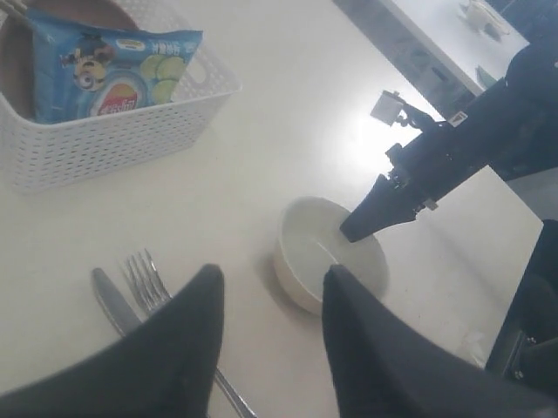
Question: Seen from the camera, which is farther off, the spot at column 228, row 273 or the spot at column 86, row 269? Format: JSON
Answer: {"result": "spot at column 228, row 273"}

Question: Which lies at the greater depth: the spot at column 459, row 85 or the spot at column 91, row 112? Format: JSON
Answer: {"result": "spot at column 459, row 85"}

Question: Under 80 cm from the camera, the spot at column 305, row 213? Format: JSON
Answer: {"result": true}

